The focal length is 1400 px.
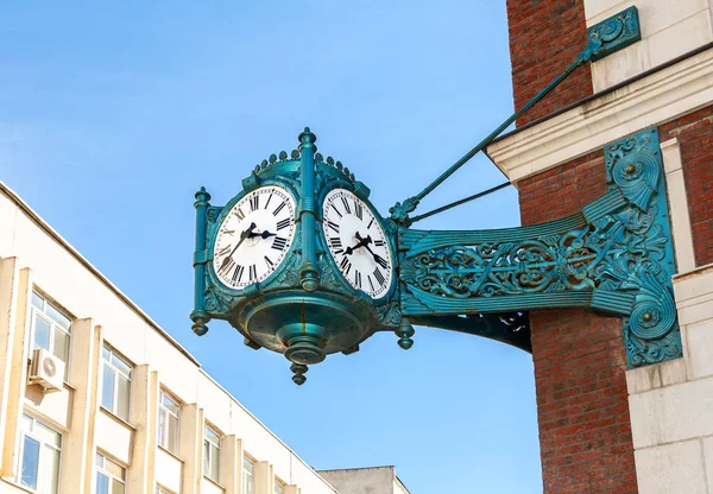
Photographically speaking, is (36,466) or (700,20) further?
(36,466)

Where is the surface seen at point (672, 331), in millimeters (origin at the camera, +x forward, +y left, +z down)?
(8930, -2014, 542)

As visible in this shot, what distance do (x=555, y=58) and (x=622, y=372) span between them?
8.81 ft

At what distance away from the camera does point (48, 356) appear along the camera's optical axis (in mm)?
28094

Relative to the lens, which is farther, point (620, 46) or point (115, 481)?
point (115, 481)

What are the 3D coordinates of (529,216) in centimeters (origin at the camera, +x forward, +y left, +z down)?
(1002, -124, -22)

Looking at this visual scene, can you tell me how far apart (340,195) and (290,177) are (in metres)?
0.36

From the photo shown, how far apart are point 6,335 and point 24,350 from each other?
59 cm

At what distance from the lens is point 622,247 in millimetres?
9328

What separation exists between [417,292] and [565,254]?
103cm

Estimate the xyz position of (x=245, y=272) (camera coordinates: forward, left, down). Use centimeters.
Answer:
(912, 72, 17)

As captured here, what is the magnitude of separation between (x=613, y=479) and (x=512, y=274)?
1562 mm

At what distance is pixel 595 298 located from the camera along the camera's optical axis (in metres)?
9.19

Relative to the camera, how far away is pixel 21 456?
2722cm

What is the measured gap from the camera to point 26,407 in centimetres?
2731

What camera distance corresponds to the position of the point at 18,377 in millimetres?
27062

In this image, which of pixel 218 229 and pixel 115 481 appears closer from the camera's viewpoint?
pixel 218 229

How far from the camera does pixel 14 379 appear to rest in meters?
27.0

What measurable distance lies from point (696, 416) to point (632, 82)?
8.14 feet

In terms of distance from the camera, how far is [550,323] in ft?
31.4

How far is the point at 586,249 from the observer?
30.9 feet
